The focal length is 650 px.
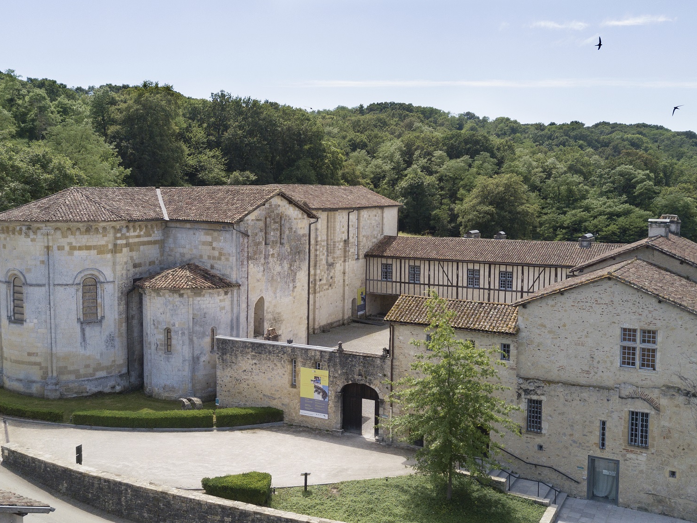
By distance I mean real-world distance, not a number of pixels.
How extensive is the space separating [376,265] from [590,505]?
30.0 metres

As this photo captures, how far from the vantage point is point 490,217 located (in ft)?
223

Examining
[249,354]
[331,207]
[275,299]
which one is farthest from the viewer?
[331,207]

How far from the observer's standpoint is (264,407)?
30108mm

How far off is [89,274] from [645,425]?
83.9 ft

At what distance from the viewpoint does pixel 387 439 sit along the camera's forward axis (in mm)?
27626

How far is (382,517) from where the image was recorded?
69.6ft

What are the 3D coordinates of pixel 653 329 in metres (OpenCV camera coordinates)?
(10.82, 2.41, 23.21)

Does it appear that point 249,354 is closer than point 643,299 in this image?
No

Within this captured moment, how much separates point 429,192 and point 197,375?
50.8 metres

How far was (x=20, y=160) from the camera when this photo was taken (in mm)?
43429

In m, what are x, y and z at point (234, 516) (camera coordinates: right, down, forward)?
(-3.69, 8.22, 21.12)

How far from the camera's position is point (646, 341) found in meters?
23.5

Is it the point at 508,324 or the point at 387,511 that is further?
the point at 508,324

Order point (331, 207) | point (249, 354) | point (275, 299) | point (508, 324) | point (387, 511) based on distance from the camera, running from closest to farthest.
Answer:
1. point (387, 511)
2. point (508, 324)
3. point (249, 354)
4. point (275, 299)
5. point (331, 207)

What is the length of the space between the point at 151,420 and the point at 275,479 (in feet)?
25.6

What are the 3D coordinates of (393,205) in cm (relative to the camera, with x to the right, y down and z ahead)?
(392, -489, 5666)

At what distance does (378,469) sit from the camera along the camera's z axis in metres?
25.1

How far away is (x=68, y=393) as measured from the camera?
1266 inches

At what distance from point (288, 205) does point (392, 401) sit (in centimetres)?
1616

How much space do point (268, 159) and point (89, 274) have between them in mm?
45759

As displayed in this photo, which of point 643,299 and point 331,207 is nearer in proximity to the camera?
point 643,299

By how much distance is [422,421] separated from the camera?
75.3 ft
